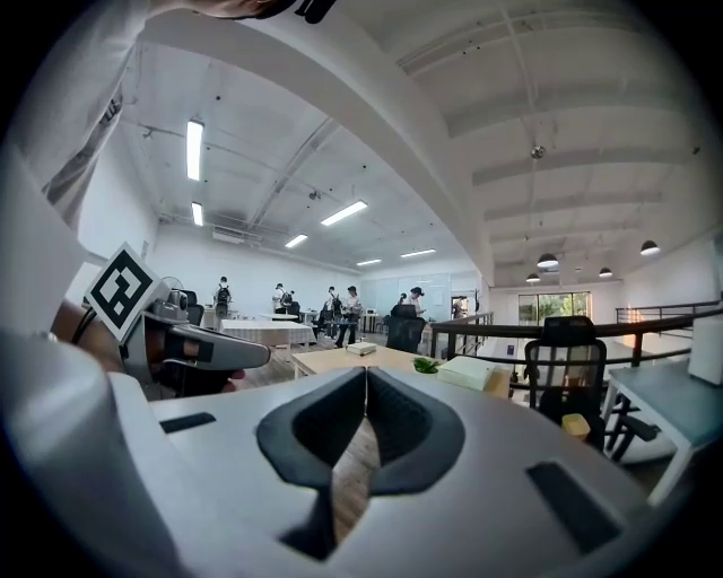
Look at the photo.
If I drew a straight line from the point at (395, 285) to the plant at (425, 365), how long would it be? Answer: 5.89 m
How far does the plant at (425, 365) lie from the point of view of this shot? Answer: 0.68 m
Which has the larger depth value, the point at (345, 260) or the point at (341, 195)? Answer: the point at (345, 260)
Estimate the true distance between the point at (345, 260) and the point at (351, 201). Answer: 3.34 m
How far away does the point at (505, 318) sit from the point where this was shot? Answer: 5.67 m
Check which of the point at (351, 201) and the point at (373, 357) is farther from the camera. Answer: the point at (351, 201)
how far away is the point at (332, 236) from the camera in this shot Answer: 6.04 m
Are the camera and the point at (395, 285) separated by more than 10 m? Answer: no
